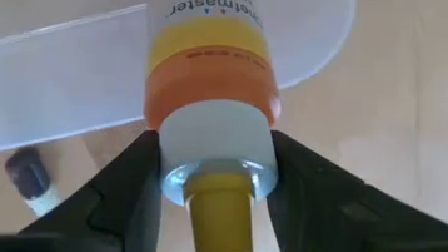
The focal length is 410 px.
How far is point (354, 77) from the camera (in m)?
0.22
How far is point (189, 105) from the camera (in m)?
0.09
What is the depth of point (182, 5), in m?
0.11
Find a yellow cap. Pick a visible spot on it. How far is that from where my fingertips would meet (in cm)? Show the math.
Where the fingertips would meet: pixel (205, 152), depth ≈ 10.9 cm
Yellow cap: pixel (218, 193), depth ≈ 8.2 cm
Forward = object depth - fingertip depth = 8.2 - 10.9 = -2.7 cm
Right of the fingertips ≈ 0.0 cm
Down from the fingertips ≈ 0.4 cm
Distance = sqrt(forward^2 + right^2 + down^2) = sqrt((-2.7)^2 + 0.0^2 + 0.4^2) = 2.7 cm
